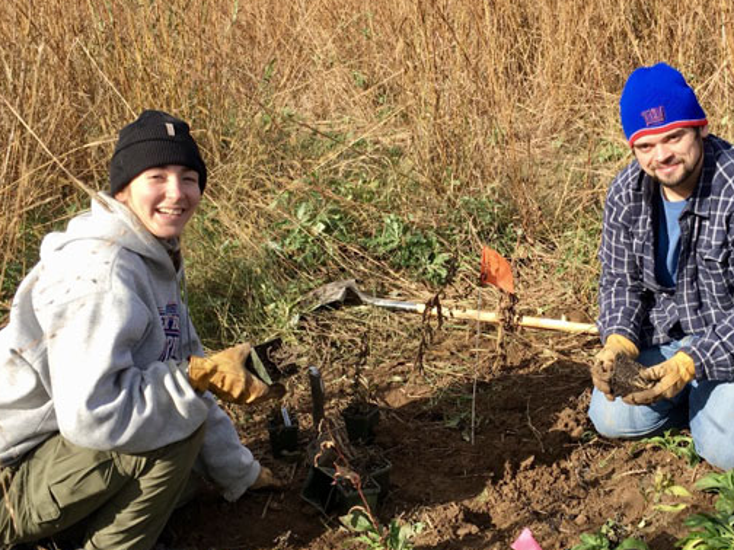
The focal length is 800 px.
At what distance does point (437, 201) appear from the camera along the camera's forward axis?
386 cm

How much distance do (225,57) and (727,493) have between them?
309 cm

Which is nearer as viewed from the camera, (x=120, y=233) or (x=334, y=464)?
(x=120, y=233)

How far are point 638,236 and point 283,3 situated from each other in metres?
3.72

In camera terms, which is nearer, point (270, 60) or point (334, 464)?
point (334, 464)

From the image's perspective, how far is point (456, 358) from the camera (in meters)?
3.14

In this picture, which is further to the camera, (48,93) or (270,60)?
(270,60)

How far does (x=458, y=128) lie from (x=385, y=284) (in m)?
0.88

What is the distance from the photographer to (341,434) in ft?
7.88

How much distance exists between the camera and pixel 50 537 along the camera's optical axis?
215cm

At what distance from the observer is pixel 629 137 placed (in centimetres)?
218

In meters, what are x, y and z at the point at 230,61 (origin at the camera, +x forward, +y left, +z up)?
(4.19, 0.69, 1.09)

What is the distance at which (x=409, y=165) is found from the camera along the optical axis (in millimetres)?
3969

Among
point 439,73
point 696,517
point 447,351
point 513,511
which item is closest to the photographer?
point 696,517

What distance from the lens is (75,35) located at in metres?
3.65

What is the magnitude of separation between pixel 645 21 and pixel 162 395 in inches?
154

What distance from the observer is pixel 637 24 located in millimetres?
4723

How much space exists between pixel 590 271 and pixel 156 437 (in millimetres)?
2119

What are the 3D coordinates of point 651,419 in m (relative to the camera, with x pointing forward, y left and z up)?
(2.51, -0.91, -0.47)

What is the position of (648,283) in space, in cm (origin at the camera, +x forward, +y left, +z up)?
(250, -90, -3)

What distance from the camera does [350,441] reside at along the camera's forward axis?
265 cm

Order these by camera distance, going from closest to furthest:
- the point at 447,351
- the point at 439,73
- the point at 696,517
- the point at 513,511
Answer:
the point at 696,517 < the point at 513,511 < the point at 447,351 < the point at 439,73

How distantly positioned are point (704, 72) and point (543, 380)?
251 centimetres
